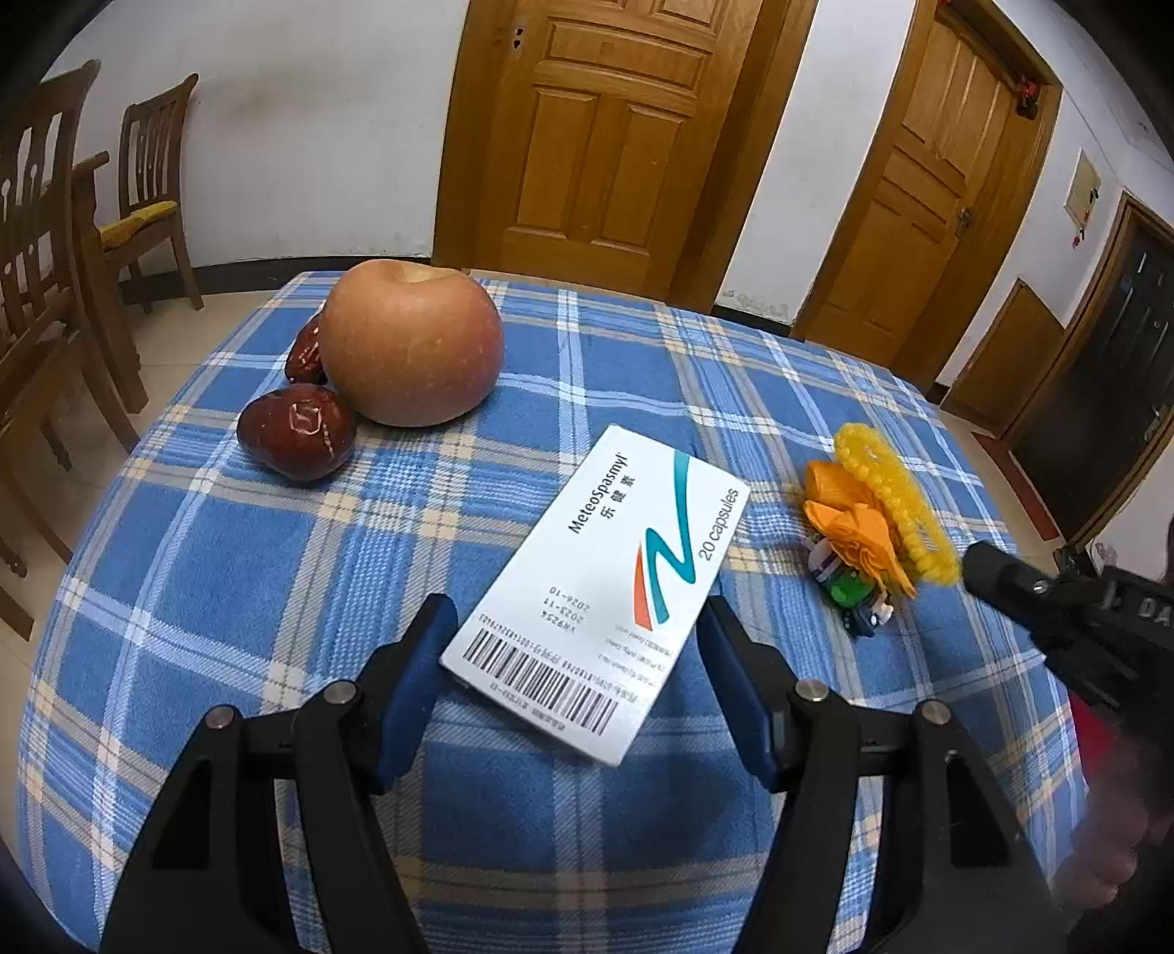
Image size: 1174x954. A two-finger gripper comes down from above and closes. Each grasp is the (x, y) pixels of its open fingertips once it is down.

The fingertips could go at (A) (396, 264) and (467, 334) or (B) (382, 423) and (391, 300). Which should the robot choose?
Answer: B

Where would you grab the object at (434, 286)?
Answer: [[301, 368], [517, 333]]

